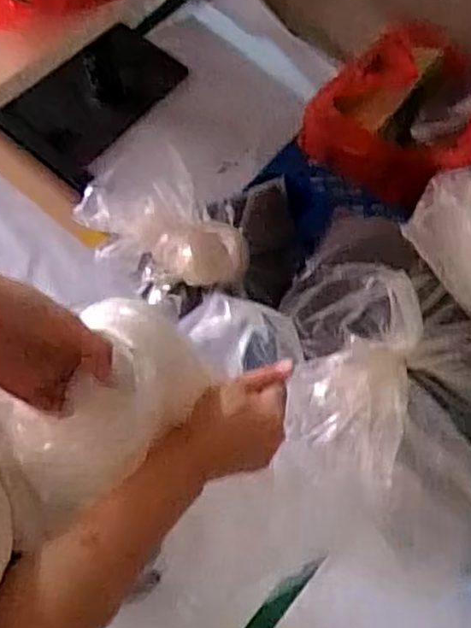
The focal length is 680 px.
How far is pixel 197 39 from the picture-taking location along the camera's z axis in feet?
5.565

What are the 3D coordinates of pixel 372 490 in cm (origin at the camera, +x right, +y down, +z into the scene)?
(21.5, 27.2, 105.5)

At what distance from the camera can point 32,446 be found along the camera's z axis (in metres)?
0.502

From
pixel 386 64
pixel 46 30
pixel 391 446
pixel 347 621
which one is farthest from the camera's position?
pixel 347 621

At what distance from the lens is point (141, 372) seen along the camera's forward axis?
488 millimetres

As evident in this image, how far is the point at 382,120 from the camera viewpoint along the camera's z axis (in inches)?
49.32

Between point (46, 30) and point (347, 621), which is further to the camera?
point (347, 621)

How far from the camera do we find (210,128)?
1690 millimetres

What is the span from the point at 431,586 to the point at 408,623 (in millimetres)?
301

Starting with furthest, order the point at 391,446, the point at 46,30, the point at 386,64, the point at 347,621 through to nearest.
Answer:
the point at 347,621
the point at 386,64
the point at 391,446
the point at 46,30

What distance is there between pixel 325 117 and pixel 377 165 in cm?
14.3

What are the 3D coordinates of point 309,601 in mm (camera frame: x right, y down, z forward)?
(155, 577, 1391)

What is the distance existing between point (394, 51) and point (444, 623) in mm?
1088

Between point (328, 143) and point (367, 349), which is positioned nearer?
point (367, 349)

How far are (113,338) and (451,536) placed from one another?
0.786 meters

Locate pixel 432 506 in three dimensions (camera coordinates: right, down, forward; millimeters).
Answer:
(315, 302, 1067)

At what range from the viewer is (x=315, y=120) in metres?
1.371

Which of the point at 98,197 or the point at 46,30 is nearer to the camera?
the point at 46,30

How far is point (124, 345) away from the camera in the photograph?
19.17 inches

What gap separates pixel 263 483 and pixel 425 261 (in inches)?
18.74

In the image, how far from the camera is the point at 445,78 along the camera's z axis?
125.9cm

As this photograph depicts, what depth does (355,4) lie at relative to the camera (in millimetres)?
1538

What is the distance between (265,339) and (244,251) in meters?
0.552
